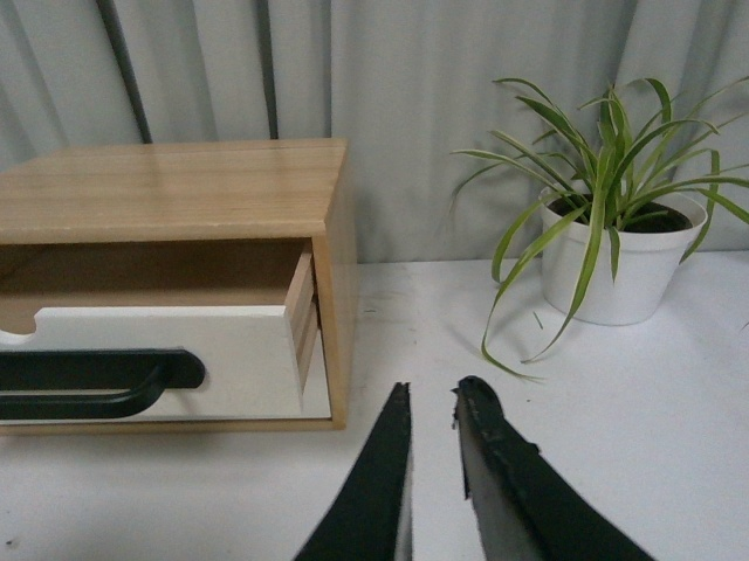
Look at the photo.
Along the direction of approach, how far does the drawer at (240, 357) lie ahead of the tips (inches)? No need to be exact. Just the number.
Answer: 5
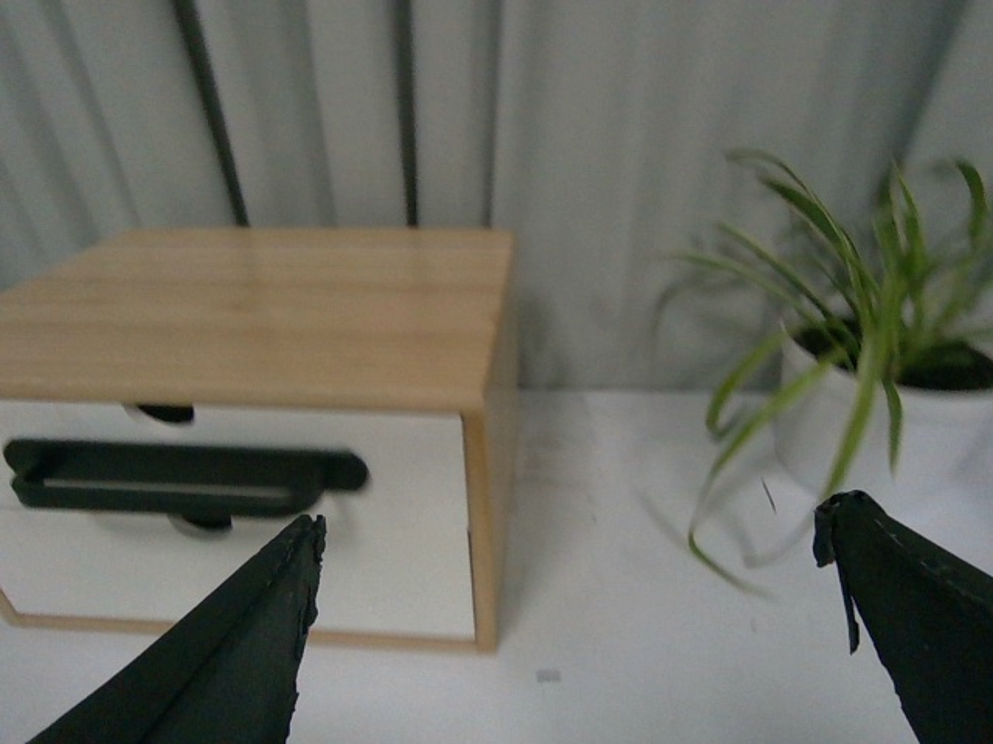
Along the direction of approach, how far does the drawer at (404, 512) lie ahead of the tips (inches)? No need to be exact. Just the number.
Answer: 7
